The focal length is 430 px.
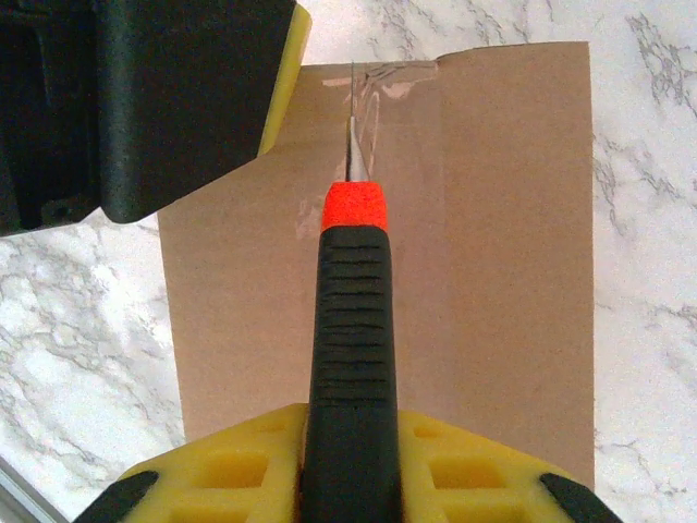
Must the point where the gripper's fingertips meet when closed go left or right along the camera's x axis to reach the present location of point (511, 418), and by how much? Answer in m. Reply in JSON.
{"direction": "right", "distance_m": 0.053}

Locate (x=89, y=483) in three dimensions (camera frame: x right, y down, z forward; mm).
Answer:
(-194, 164, 319)

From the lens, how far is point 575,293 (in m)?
0.133

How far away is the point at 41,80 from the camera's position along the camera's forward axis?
2.67 inches

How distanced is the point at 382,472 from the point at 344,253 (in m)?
0.036

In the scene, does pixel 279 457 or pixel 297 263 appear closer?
pixel 279 457

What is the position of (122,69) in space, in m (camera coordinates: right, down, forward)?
(-0.037, -0.032, 0.070)

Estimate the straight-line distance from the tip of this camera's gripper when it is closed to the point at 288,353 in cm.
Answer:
4.7

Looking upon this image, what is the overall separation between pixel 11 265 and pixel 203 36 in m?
0.313

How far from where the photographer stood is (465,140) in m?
0.127

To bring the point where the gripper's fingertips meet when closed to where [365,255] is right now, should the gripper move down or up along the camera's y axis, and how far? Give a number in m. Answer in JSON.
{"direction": "up", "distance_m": 0.038}

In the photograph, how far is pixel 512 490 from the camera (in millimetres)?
59

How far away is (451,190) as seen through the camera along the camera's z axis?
12.9cm

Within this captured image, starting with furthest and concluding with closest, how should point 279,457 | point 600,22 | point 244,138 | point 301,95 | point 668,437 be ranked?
point 668,437
point 600,22
point 301,95
point 244,138
point 279,457

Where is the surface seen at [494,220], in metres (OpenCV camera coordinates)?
(0.045, -0.014, 0.131)

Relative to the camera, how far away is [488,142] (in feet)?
0.418

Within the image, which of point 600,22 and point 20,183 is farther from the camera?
point 600,22

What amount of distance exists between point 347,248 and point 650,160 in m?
0.301

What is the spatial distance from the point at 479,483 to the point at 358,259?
4.2 cm

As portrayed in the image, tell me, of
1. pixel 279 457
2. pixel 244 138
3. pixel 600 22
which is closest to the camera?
pixel 279 457

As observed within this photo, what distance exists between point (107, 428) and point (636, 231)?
0.404 meters

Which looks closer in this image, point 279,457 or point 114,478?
point 279,457

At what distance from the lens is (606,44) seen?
0.280 m

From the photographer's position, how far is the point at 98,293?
303 mm

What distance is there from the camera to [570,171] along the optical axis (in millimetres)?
129

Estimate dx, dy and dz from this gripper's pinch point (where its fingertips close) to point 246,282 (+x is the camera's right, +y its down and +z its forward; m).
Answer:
(-0.032, -0.031, 0.041)

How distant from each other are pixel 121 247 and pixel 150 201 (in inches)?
9.43
